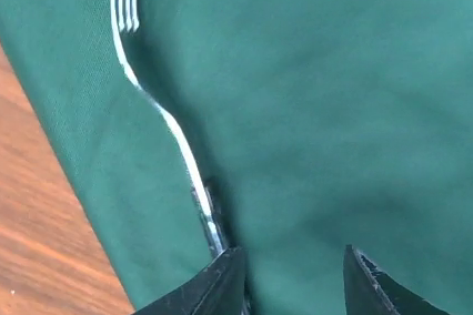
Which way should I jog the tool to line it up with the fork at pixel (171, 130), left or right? Left.
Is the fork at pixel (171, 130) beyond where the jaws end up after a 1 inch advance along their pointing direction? Yes.
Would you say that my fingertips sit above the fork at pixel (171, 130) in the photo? No.
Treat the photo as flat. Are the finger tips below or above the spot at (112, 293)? Above.
